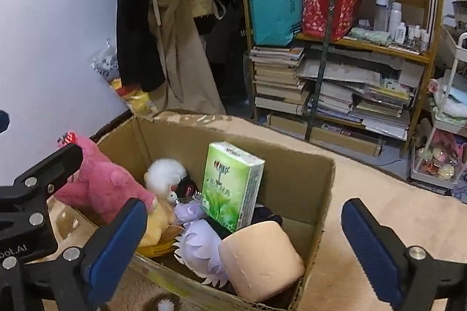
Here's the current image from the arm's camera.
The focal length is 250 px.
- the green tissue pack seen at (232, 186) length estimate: 0.076 meters
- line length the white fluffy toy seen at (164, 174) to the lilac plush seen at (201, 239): 0.103 meters
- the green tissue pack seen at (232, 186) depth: 0.215 meters
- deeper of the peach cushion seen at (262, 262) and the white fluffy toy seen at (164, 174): The white fluffy toy
